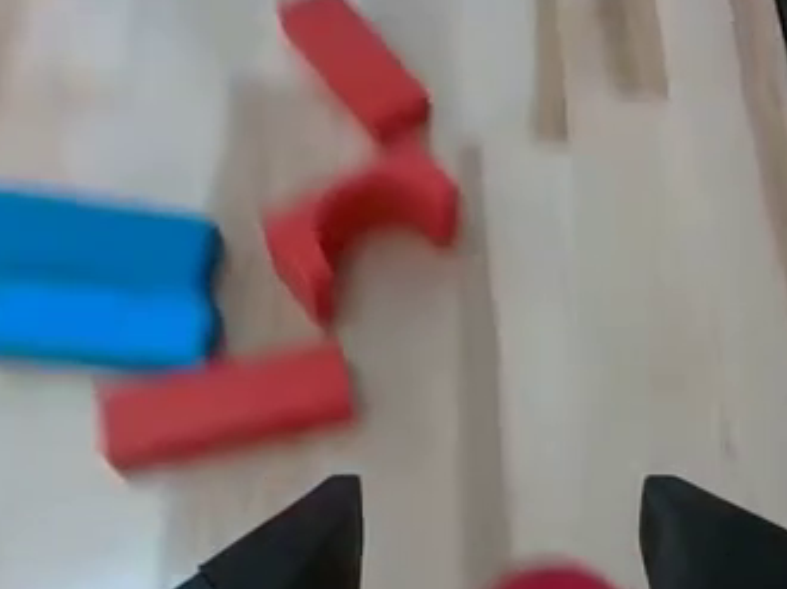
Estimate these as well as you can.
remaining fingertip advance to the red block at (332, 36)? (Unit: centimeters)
22.4 cm

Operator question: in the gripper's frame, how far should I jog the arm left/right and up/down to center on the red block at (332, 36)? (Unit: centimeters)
Left 4.7 cm, up 7.9 cm

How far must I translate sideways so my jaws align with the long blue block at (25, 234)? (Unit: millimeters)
Left 141 mm

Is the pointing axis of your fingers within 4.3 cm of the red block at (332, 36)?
Nope

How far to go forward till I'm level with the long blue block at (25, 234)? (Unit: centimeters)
15.3 cm

